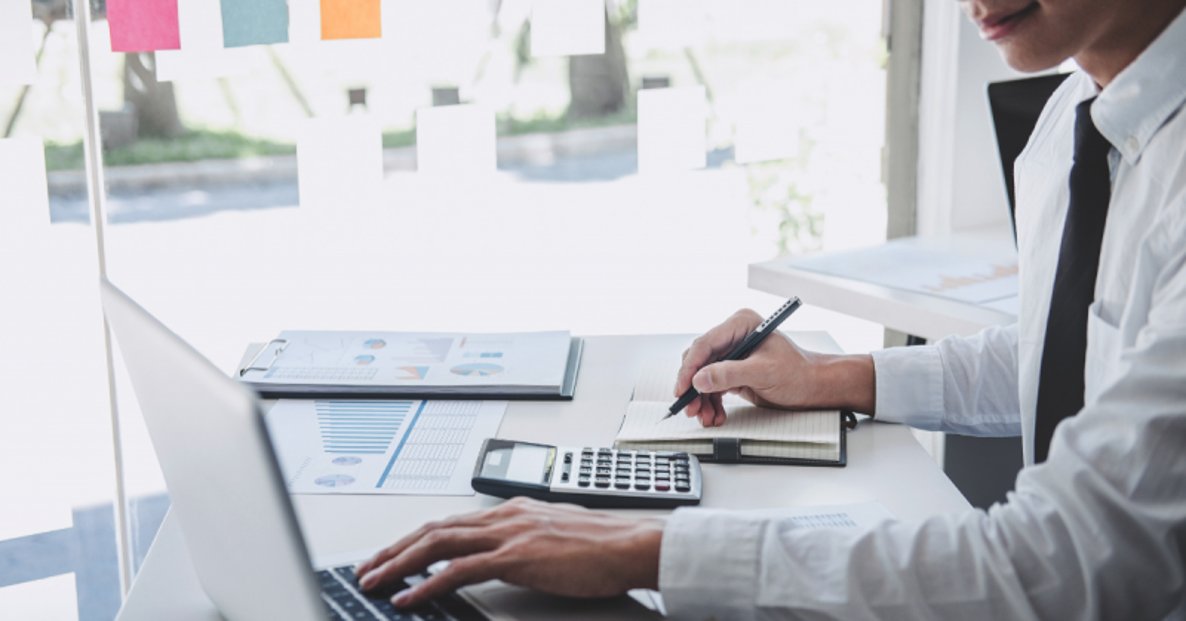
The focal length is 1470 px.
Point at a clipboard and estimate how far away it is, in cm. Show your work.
Position in the image: (405, 393)
Opposite edges: (236, 375), (574, 384)
Span in the image = √((574 - 236)² + (384 - 375)²) = 338 px
Physical span ≈ 31.7 cm
Depth = focal length × physical span / span in the image = 1470 × 31.7 / 338 = 137.9 cm
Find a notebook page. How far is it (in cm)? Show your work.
Position in the image: (736, 426)
Opposite edges: (623, 423), (839, 426)
Span in the image = √((839 - 623)² + (426 - 423)²) = 216 px
Physical span ≈ 17.6 cm
Depth = focal length × physical span / span in the image = 1470 × 17.6 / 216 = 119.8 cm
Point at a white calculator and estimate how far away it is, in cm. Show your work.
Position in the image: (587, 475)
Opposite edges: (475, 469), (703, 480)
Span in the image = √((703 - 475)² + (480 - 469)²) = 228 px
Physical span ≈ 17.0 cm
Depth = focal length × physical span / span in the image = 1470 × 17.0 / 228 = 109.6 cm
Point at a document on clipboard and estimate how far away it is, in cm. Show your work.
Position in the image: (415, 366)
Opposite edges: (240, 369), (578, 363)
Span in the image = √((578 - 240)² + (369 - 363)²) = 338 px
Physical span ≈ 31.1 cm
Depth = focal length × physical span / span in the image = 1470 × 31.1 / 338 = 135.3 cm
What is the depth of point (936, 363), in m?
1.26
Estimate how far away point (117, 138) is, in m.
1.85
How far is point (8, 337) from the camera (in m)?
1.75
